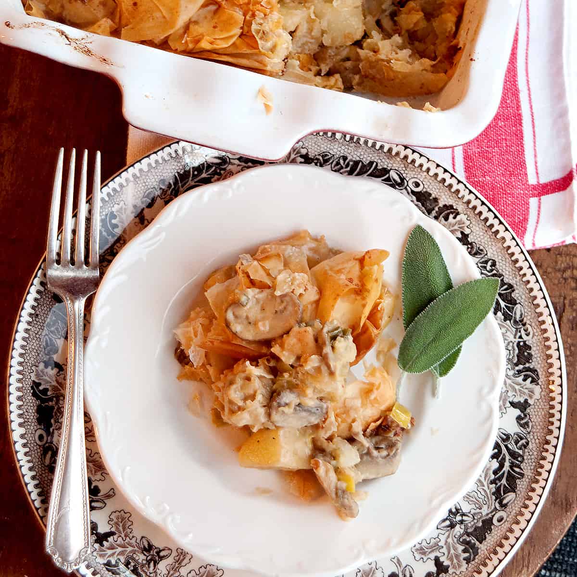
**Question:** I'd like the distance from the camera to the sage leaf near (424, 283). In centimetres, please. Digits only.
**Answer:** 42.0

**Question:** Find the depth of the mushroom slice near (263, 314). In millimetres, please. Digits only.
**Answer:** 390

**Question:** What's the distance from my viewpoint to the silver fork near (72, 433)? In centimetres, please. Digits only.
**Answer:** 40.3

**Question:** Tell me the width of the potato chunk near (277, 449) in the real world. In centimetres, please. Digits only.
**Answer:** 1.7

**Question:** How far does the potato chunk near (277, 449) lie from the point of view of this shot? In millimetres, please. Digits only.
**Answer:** 392

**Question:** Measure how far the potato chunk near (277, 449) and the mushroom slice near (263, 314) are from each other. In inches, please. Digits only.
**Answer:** 2.3

